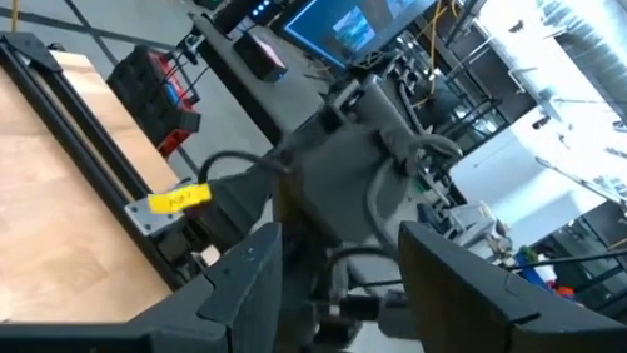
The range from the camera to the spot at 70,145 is 0.53 m.
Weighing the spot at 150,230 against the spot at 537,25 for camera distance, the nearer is the spot at 150,230.
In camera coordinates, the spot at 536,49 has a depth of 4.14 m.
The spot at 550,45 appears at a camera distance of 4.01 m.
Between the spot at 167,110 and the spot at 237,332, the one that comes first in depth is the spot at 237,332.
